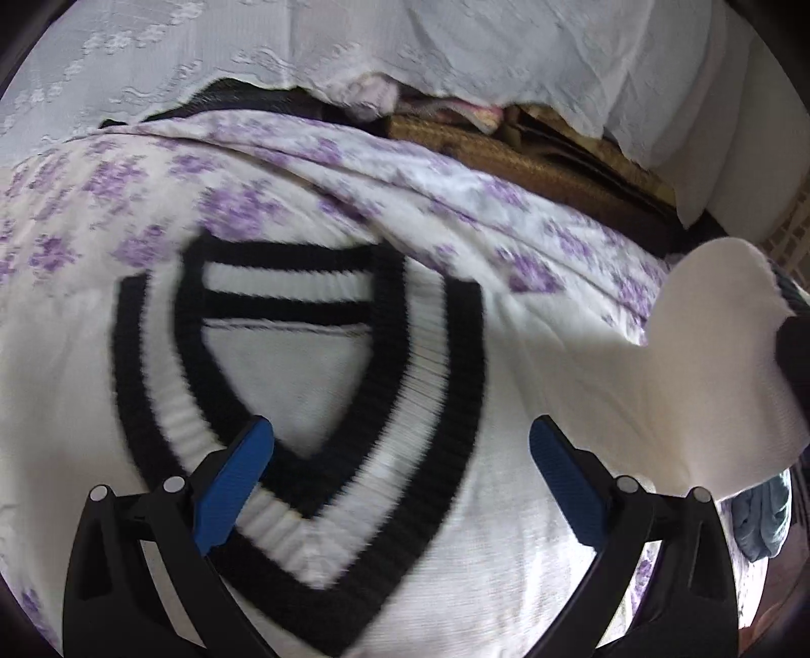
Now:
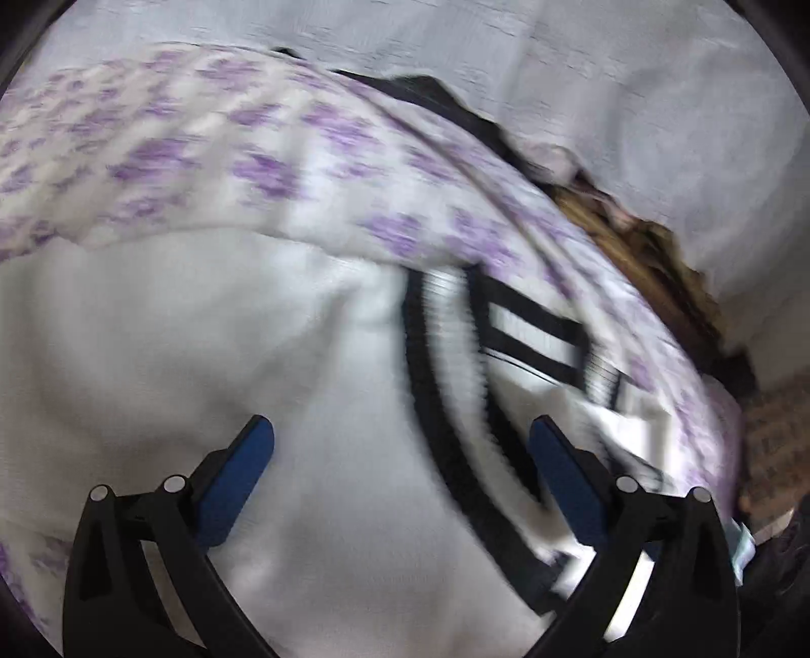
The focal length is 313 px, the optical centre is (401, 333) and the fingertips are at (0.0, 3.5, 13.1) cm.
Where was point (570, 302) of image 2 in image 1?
[364, 224]
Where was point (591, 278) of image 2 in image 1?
[400, 186]
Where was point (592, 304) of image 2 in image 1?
[401, 214]
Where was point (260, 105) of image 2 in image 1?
[57, 194]
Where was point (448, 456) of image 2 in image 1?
[142, 446]
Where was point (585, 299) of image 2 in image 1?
[387, 211]
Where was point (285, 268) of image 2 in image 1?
[41, 321]
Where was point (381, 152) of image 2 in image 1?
[141, 179]
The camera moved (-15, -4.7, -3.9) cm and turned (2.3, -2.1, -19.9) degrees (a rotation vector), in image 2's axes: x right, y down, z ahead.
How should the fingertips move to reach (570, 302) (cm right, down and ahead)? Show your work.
In image 1: (364, 224)
Lens distortion: too large to triangulate
Depth by eye ≈ 25.8 cm
Right of the camera ≈ 15.6 cm
Down from the camera ≈ -2.8 cm
Offset = (right, down, depth) - fingertips = (15.6, -2.8, 25.8) - (0.0, 3.5, 13.1) = (15.6, -6.3, 12.7) cm
Between the fingers? no
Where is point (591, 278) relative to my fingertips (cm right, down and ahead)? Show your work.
In image 1: (400, 186)
Lens distortion: too large to triangulate
Depth by eye ≈ 27.2 cm
Right of the camera ≈ 19.3 cm
Down from the camera ≈ -5.5 cm
Offset = (right, down, depth) - fingertips = (19.3, -5.5, 27.2) - (0.0, 3.5, 13.1) = (19.3, -9.0, 14.1) cm
Between the fingers? no
